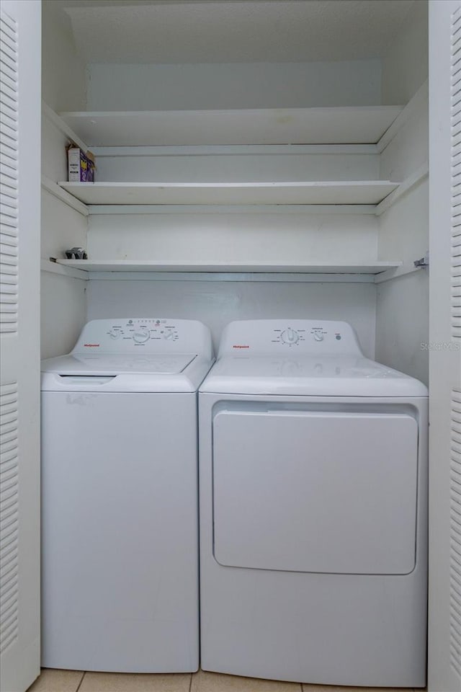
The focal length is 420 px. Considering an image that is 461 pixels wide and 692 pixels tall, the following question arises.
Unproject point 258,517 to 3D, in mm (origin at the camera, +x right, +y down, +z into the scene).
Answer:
(84, 522, 1269)

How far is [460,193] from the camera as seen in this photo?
108 centimetres

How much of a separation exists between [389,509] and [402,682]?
0.54 meters

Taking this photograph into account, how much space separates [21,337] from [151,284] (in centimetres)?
103

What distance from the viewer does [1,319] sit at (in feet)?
3.67

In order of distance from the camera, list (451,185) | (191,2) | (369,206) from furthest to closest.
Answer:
(369,206)
(191,2)
(451,185)

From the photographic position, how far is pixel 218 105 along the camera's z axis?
2105 millimetres

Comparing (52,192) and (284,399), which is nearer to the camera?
(284,399)

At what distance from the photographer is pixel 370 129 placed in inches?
74.5

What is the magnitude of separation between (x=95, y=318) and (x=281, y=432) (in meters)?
1.32

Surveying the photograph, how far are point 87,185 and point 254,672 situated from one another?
1903 mm

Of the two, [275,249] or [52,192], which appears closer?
[52,192]

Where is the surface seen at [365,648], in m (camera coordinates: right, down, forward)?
(0.41, 0.92, 1.27)

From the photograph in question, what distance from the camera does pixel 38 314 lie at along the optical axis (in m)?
1.27

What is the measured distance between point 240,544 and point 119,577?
15.4 inches

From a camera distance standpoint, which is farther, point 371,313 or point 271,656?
point 371,313

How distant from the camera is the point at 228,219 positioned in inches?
83.6

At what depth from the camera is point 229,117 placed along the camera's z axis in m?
1.77

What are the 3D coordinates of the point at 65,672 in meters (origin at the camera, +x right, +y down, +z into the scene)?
(-0.53, 1.05, 1.34)

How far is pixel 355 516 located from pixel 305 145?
67.4 inches

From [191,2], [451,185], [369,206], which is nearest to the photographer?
[451,185]

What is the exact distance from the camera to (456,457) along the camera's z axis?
111 centimetres

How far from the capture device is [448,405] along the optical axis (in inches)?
44.8
